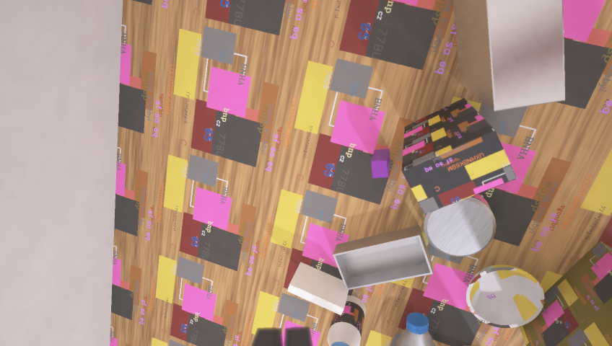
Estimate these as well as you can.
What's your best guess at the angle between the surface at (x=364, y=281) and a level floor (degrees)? 89
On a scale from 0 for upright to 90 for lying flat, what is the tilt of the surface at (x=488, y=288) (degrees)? 90
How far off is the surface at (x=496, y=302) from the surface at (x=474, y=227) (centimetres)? 13.3
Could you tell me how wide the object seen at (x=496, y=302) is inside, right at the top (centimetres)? 8.2
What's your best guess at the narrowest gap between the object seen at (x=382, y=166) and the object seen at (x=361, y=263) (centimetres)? 9.4
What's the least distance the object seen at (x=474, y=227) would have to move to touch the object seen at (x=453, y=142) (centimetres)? 5.4
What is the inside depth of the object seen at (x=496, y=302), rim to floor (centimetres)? 3.0
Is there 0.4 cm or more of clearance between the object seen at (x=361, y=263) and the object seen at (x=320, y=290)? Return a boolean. True
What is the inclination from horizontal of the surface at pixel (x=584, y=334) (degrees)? 90
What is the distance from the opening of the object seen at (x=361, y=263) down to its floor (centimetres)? 2.8
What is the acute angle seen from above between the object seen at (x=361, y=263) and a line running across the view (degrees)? 22
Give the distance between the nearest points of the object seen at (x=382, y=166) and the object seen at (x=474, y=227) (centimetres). 6.9
